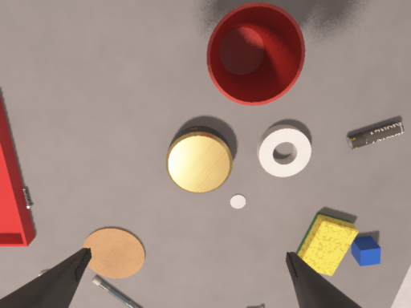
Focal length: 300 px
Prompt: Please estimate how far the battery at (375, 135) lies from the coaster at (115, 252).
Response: 404 millimetres

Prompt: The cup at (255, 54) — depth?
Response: 356 millimetres

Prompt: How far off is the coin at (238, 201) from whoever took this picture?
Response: 432 millimetres

